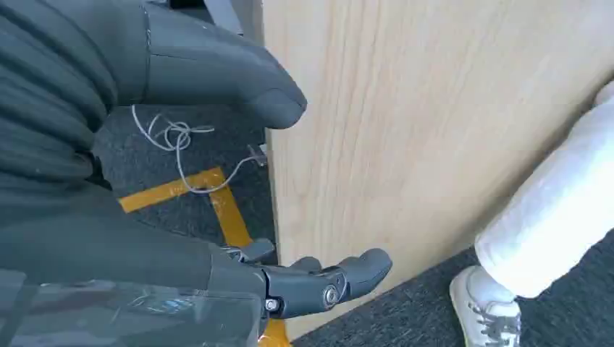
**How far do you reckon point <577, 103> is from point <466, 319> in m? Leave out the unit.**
0.444

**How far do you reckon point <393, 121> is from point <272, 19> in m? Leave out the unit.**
0.164

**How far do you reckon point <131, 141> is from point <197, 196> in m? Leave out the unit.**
0.330

